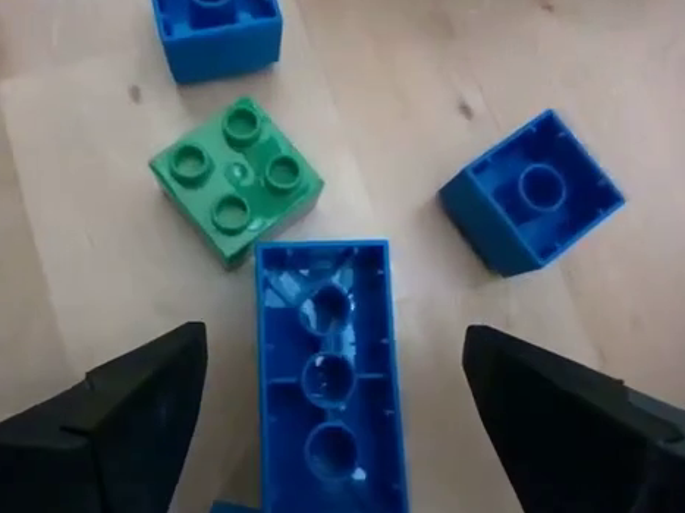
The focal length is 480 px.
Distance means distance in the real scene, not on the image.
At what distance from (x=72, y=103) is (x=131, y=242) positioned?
40 mm

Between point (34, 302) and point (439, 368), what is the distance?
10.0cm

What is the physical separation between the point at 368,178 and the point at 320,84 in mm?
29

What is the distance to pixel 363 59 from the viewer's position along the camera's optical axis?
0.436ft

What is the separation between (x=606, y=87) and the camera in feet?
0.47

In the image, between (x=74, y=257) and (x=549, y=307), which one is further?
(x=549, y=307)

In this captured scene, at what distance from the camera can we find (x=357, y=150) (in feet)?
0.42

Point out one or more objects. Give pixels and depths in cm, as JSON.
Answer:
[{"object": "upturned blue brick", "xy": [326, 374], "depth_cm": 9.8}]

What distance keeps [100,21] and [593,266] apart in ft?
0.48

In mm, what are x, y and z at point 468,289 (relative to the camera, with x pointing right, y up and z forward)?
(32, -9, 127)

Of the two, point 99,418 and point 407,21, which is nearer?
point 99,418

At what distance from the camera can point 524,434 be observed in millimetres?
88

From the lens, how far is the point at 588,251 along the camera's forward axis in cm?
13.4

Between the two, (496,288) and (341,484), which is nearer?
(341,484)

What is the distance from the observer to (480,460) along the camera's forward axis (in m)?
0.12

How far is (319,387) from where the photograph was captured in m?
0.10

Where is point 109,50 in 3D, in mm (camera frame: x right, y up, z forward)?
(-62, 55, 120)

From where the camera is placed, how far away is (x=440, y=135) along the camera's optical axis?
0.436 feet
